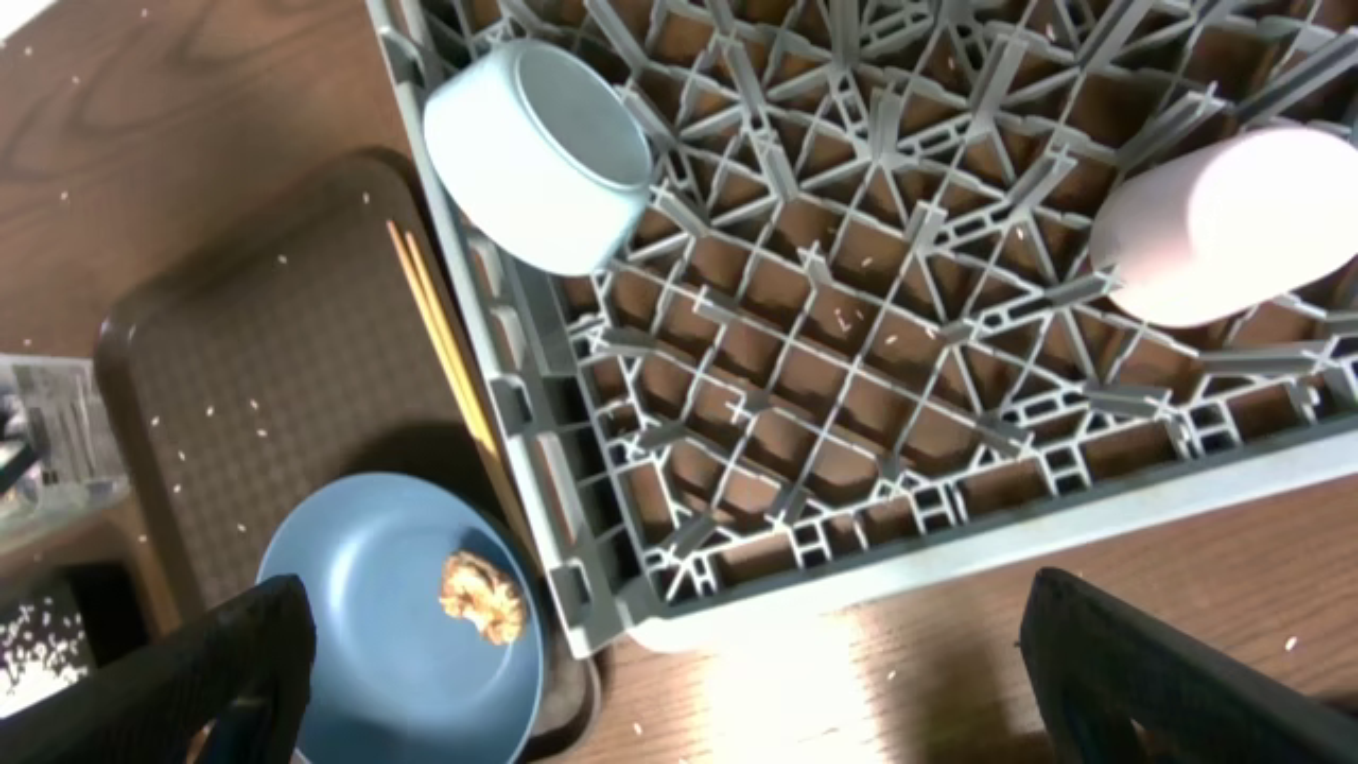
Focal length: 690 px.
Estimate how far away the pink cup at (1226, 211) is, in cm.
26.8
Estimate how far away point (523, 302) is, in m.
0.376
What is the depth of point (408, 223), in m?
0.453
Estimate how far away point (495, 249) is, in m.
0.370
